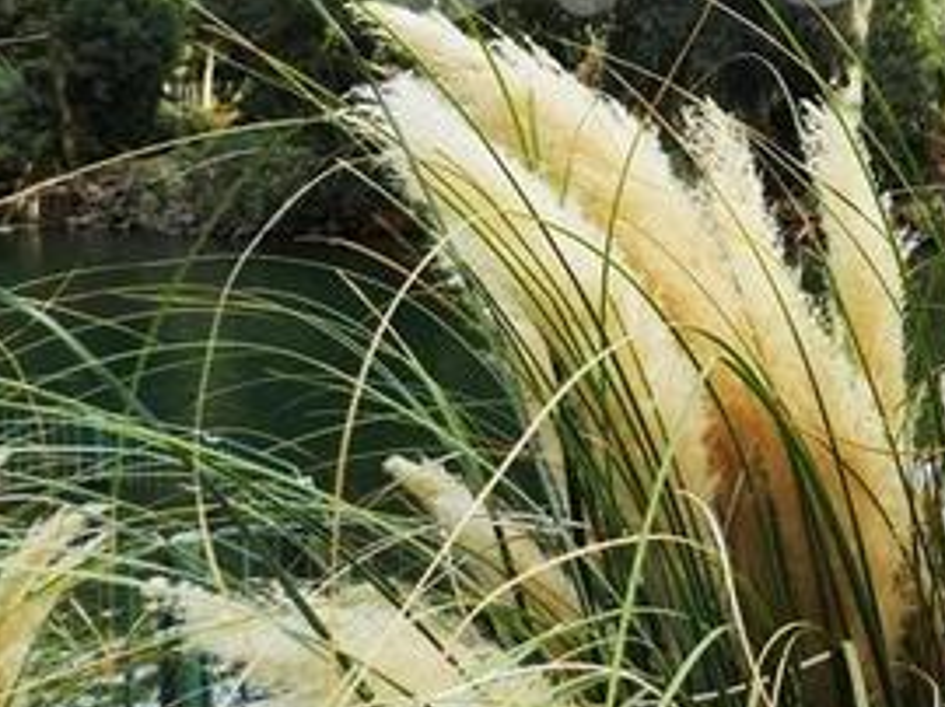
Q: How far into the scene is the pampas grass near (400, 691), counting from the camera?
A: 186.6 centimetres
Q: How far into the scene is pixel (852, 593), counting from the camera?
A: 210.0 centimetres
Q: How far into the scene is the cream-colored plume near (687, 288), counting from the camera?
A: 212.1 centimetres
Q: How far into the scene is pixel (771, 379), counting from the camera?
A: 207.7 centimetres
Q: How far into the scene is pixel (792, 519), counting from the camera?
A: 212.5 centimetres
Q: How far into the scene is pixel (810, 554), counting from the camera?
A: 213.5 centimetres
